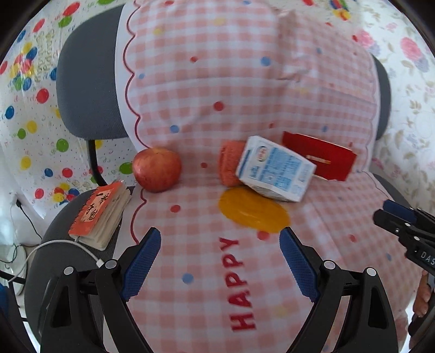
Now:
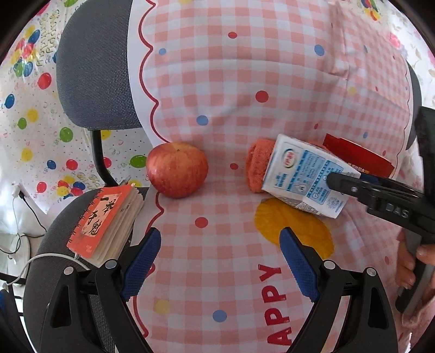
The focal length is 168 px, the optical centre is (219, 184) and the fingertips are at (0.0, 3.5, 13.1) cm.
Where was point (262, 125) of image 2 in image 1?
[222, 129]
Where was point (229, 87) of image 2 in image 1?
[193, 101]
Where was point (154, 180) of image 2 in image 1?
[138, 177]
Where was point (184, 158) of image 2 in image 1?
[160, 158]
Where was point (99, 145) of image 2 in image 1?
[94, 152]
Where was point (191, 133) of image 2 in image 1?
[167, 139]
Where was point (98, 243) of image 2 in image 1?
[95, 224]
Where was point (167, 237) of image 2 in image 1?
[148, 220]
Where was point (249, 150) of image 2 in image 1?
[221, 151]
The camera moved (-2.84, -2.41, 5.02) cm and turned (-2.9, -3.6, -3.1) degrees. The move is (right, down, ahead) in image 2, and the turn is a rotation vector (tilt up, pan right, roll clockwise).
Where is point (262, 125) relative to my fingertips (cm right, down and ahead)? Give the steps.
Match in image 1: (222, 129)
Lens distortion: too large to triangulate
Depth ≈ 19.5 cm
Right of the camera ≈ 5.4 cm
Down from the camera ≈ -7.5 cm
From the fingertips = (right, down, depth) - fingertips = (5.4, -7.5, 19.5) - (0.0, 3.5, 13.1) = (5.4, -11.0, 6.4) cm
Is that point where the fingertips would close? no
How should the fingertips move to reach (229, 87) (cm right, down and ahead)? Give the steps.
Match in image 1: (193, 101)
Lens distortion: too large to triangulate
Depth ≈ 16.4 cm
Right of the camera ≈ 1.1 cm
Down from the camera ≈ -10.8 cm
From the fingertips = (right, down, depth) - fingertips = (1.1, -10.8, 16.4) - (0.0, 3.5, 13.1) = (1.1, -14.3, 3.3) cm
Is that point where the fingertips would close? no
